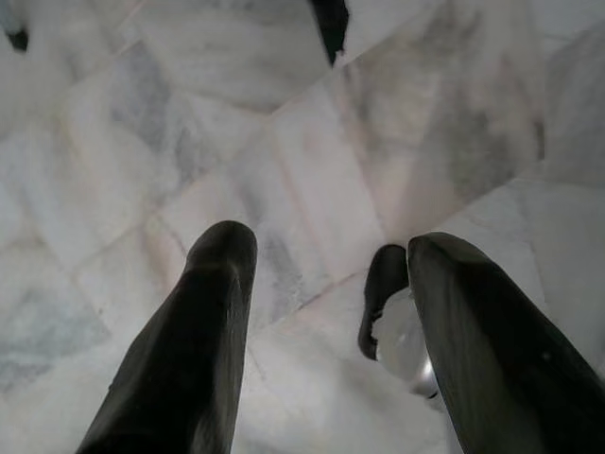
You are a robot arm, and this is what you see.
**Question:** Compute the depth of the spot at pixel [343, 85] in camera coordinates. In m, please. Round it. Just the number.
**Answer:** 0.65

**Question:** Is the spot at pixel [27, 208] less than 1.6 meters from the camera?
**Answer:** Yes

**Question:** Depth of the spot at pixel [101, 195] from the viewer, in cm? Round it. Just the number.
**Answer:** 69

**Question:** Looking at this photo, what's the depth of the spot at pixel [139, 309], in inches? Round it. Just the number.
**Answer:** 27

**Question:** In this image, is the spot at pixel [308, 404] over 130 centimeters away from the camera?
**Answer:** No

